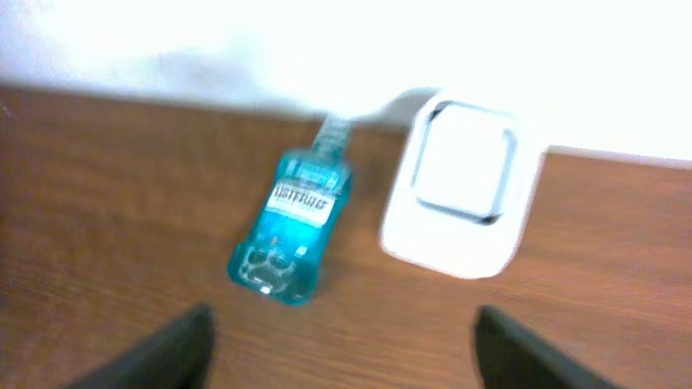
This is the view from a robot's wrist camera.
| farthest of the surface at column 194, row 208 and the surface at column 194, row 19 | the surface at column 194, row 208 |
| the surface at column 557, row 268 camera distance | 29.9 centimeters |
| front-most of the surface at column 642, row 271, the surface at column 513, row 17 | the surface at column 513, row 17 |
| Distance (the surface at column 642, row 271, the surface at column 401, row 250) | 20.0 centimeters |
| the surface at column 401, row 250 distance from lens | 30.4 centimeters |
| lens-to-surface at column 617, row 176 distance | 32.5 centimeters |
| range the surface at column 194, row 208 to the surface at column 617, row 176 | 42.0 centimeters |
